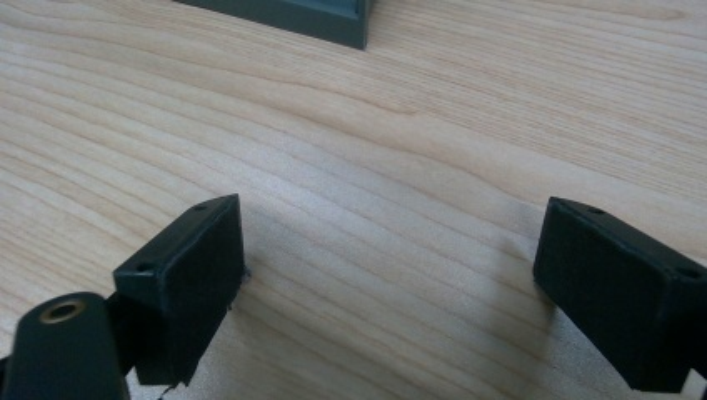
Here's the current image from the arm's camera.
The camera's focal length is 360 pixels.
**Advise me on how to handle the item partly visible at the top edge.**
Bring it fully into view before grasping it.

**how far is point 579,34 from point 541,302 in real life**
Roughly 114 millimetres

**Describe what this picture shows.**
Two dark gripper fingers are held open over a light wood-grain surface, with the corner of a dark grey-green object visible at the top edge.

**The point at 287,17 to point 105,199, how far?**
Roughly 93 millimetres

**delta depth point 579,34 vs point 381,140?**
Roughly 24 millimetres

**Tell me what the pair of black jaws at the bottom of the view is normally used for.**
Gripping and holding objects.

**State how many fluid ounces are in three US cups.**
Three US cups contain 24 US fluid ounces.

